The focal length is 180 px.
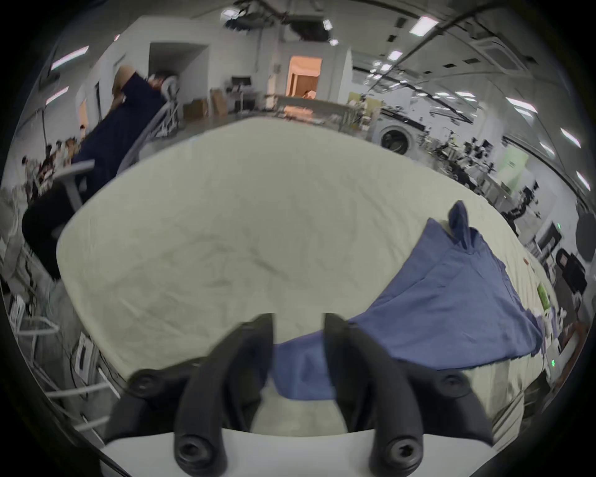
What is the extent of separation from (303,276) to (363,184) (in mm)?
301

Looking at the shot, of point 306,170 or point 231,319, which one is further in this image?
point 306,170

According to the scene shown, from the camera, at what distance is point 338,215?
0.938 ft

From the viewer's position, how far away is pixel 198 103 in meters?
3.346

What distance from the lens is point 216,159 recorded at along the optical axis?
0.369 metres

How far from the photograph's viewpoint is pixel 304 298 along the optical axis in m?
0.176

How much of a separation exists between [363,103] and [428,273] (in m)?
7.358

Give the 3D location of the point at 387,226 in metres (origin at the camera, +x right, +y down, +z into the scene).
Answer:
(0.160, -0.023, 0.291)

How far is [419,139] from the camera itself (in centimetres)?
150.3

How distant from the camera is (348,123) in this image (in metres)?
5.068

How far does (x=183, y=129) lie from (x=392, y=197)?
169.43 inches

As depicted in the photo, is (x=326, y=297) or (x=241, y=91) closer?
(x=326, y=297)

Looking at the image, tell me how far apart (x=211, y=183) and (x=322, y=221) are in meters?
0.212

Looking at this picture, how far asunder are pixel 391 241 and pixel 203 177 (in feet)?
1.193

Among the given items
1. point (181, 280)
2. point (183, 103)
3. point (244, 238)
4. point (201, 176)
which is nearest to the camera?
point (181, 280)

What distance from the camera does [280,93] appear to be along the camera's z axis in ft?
16.683

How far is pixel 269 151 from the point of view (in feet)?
1.464

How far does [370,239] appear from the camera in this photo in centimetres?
25.9

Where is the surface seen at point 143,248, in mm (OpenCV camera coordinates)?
(-202, 13, 170)

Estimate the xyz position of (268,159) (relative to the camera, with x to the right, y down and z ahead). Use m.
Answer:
(-0.074, -0.197, 0.404)

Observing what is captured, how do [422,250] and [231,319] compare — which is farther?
[422,250]

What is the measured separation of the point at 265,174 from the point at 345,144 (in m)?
0.475

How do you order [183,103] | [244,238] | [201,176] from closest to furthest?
[244,238] < [201,176] < [183,103]
